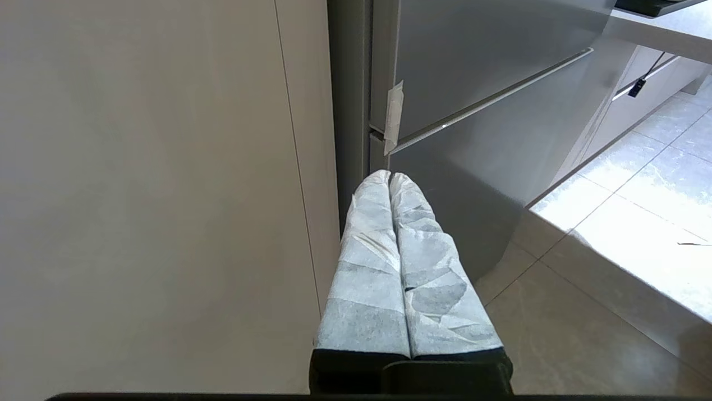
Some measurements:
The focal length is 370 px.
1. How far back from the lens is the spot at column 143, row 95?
Estimated at 0.338m.
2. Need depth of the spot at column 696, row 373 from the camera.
1.056m or so.
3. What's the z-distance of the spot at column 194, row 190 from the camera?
Roughly 0.428m.
